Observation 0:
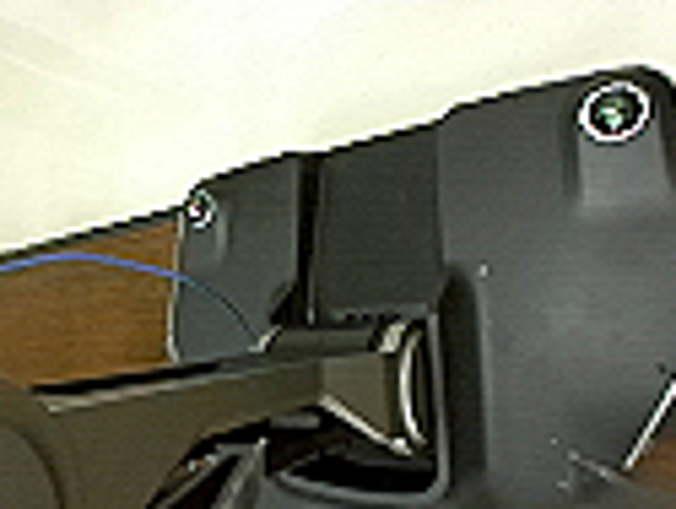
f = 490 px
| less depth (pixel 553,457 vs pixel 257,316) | pixel 553,457 |
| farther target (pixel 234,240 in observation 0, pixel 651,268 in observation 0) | pixel 234,240 in observation 0 |
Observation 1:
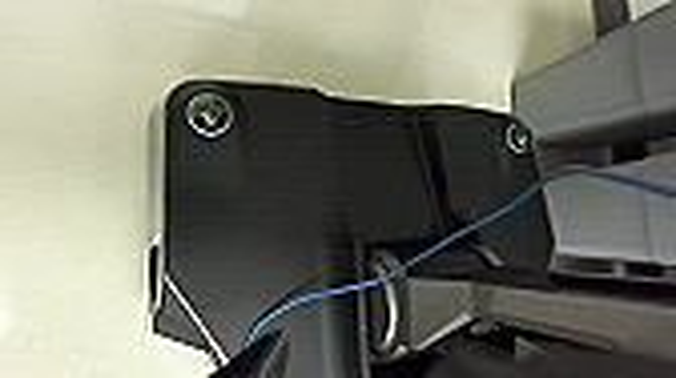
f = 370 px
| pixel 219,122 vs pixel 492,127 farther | pixel 492,127 |
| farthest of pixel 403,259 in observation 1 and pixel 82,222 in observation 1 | pixel 82,222 in observation 1 |
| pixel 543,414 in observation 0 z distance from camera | 42cm |
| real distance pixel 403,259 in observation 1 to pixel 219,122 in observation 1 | 29cm |
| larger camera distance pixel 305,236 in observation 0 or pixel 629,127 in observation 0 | pixel 305,236 in observation 0 |
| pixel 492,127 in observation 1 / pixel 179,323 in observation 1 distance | 59cm |
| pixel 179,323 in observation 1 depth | 42cm |
